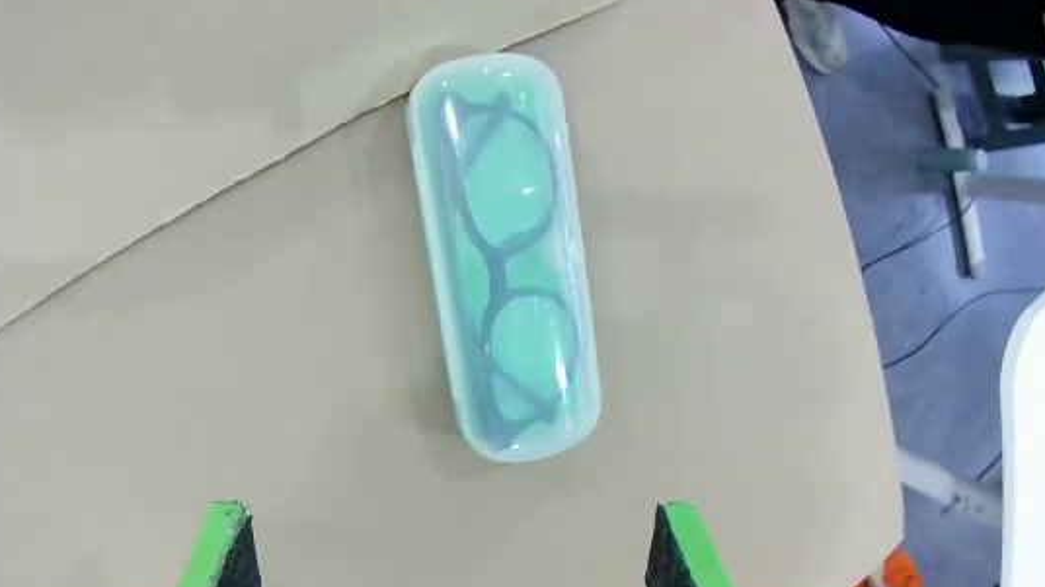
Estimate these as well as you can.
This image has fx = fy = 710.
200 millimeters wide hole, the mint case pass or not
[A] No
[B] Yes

B

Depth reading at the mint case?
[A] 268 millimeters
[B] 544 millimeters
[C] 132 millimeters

A

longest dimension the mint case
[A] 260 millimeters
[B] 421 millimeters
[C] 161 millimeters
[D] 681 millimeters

C

